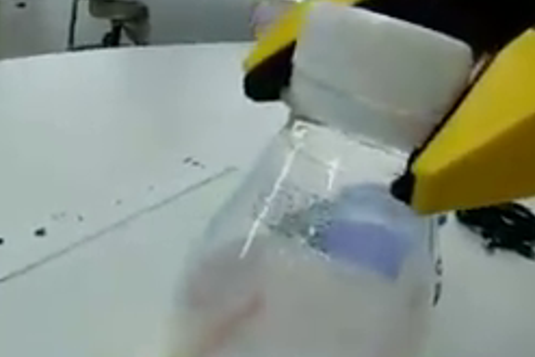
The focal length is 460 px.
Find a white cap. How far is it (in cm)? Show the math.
Position in the image: (371, 68)
Opposite edges: (295, 48), (452, 105)
Apparent size = √((452 − 295)² + (105 − 48)²) = 167 px
True size ≈ 2.8 cm
Depth = focal length × true size ÷ apparent size = 460 × 2.8 ÷ 167 = 7.7 cm
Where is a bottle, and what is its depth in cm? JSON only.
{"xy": [295, 327], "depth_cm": 7.5}
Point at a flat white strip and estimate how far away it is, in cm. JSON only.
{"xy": [111, 226], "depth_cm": 32.4}
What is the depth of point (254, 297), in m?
0.076
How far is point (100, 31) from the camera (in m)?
3.001
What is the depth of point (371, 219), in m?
0.076
